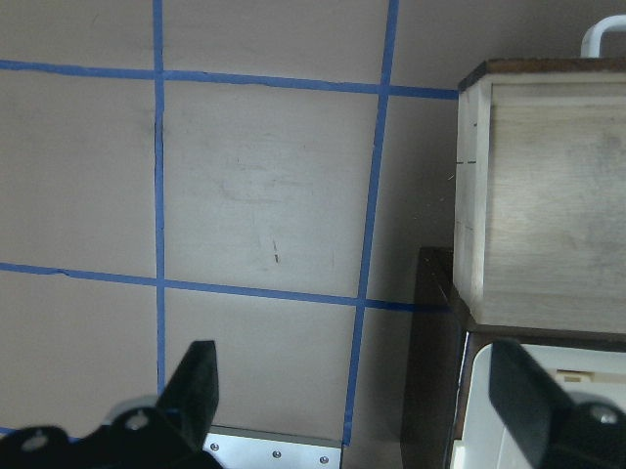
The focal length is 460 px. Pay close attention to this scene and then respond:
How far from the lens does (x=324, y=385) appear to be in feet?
1.82

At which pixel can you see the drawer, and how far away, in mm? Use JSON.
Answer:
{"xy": [548, 195], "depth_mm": 367}

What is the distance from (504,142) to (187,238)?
1.147 ft

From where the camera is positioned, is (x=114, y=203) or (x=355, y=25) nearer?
(x=355, y=25)

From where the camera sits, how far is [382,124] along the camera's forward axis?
480mm

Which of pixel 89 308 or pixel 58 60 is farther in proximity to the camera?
pixel 89 308

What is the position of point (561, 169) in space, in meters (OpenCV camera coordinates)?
(0.192, -0.051, 0.364)

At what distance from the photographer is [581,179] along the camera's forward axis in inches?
14.33

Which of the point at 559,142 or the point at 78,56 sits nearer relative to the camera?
the point at 559,142

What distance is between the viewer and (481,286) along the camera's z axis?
0.33 m

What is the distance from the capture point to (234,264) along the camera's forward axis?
52.9 centimetres

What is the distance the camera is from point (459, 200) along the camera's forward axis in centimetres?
37.1

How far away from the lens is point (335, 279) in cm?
52.4

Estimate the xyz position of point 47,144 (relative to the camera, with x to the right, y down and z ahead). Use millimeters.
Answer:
(-307, -100, 513)

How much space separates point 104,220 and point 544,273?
46.3cm

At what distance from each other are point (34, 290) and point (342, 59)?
45.6 cm

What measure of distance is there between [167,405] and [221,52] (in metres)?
0.44

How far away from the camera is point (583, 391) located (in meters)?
0.27
